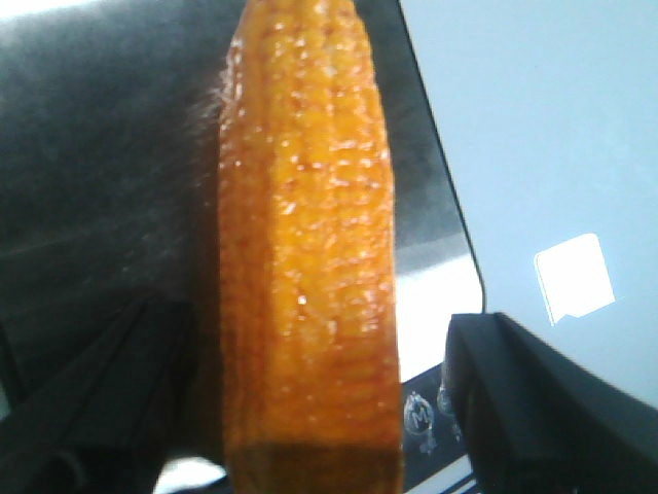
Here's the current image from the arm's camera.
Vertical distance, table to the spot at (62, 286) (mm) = 37
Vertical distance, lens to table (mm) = 177
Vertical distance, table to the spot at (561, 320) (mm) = 0
